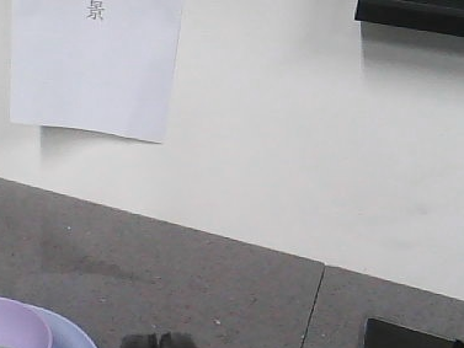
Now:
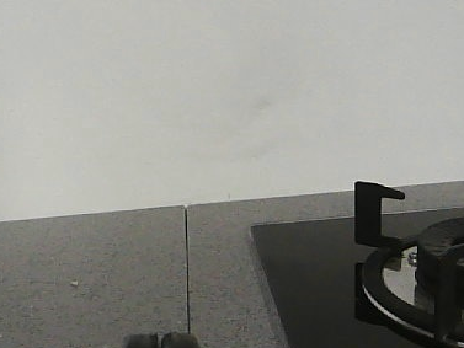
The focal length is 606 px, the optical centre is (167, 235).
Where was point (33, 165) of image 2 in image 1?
[215, 193]
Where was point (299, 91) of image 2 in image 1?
[458, 211]
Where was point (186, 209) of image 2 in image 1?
[324, 269]
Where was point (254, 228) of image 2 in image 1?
[370, 320]
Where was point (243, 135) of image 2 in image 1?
[394, 229]
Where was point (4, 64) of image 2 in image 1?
[218, 113]
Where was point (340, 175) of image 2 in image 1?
out of view
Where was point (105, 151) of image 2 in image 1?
[274, 202]
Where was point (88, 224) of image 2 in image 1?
[241, 256]
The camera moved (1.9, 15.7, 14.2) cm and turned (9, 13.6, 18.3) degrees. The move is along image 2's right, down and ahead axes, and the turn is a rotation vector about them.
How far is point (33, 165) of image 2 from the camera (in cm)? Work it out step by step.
Same point in image 1: (215, 193)
Lens distortion: small
Corrected for the turn = (215, 193) rotated by (-9, -13.6, -18.3) degrees = (72, 297)
Disparity in y = 297 - 165 = 132 px
Pixels from centre = 297 - 235 = 62 px
Depth = (focal length * move down - pixels from centre * move ahead) / disparity = (606 * 15.7 - 62 * 14.2) / 132 = (9514.2 - 880.4) / 132 = 8633.8 / 132 = 65.4 cm
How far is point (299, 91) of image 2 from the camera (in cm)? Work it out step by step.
Same point in image 1: (458, 211)
Lens distortion: small
Corrected for the turn = (458, 211) rotated by (-9, -13.6, -18.3) degrees = (292, 242)
Disparity in y = 242 - 91 = 151 px
Pixels from centre = 242 - 235 = 7 px
Depth = (focal length * move down - pixels from centre * move ahead) / disparity = (606 * 15.7 - 7 * 14.2) / 151 = (9514.2 - 99.4) / 151 = 9414.8 / 151 = 62.3 cm
